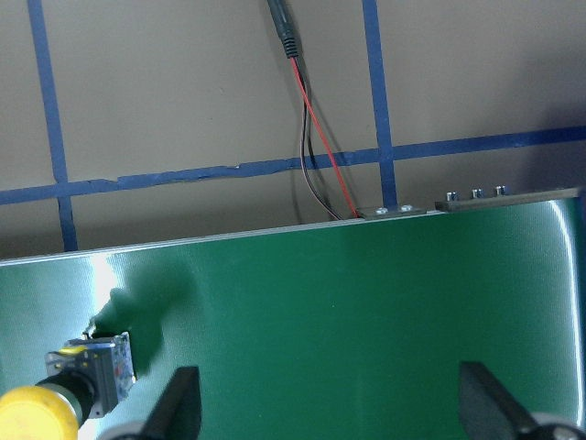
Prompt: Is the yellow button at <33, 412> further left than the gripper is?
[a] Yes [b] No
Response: a

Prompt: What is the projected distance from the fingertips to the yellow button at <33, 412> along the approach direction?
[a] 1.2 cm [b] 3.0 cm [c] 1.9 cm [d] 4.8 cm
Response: b

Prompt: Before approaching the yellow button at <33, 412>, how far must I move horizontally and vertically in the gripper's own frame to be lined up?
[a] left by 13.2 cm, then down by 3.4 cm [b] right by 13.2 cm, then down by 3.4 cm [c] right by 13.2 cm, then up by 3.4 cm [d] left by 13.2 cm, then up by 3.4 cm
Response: a

